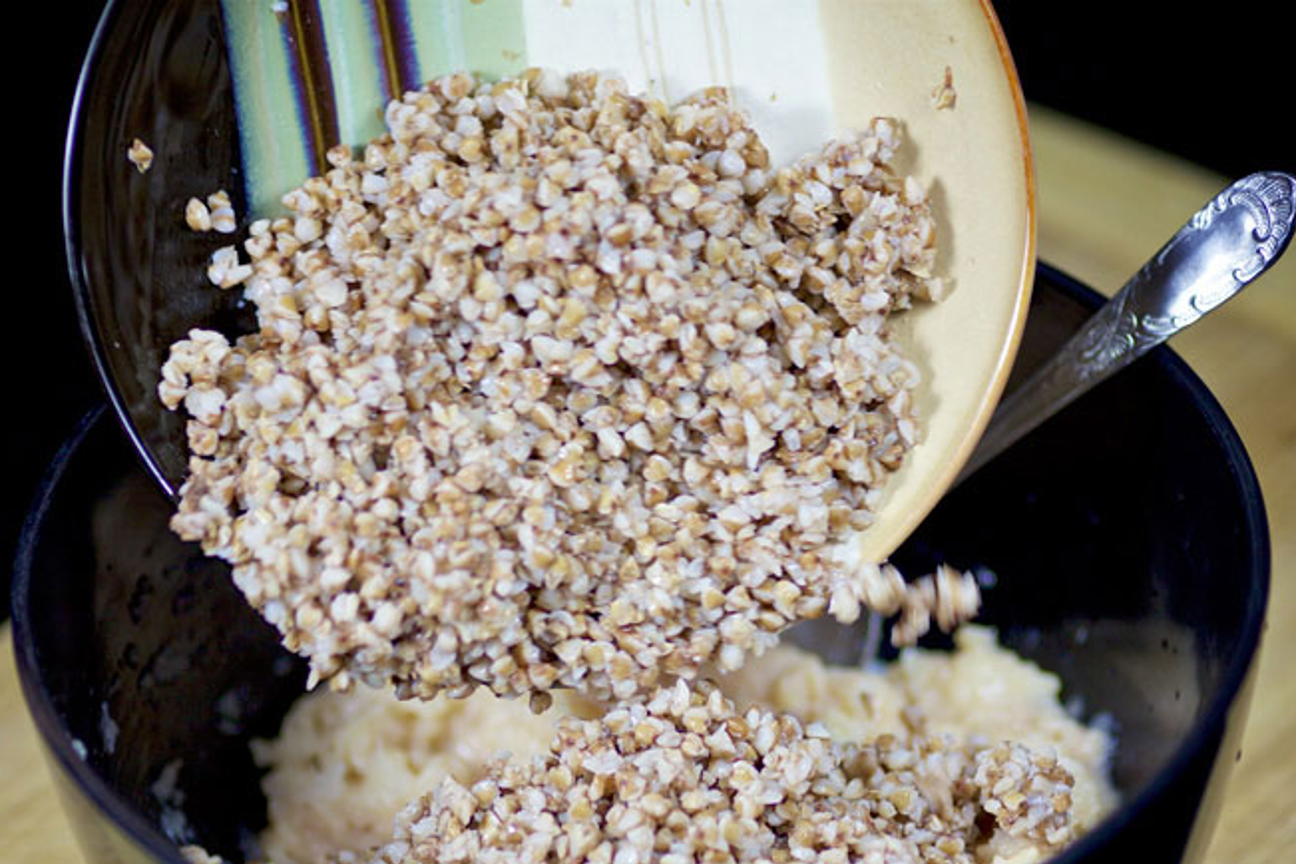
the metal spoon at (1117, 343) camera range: 47.2 centimetres.
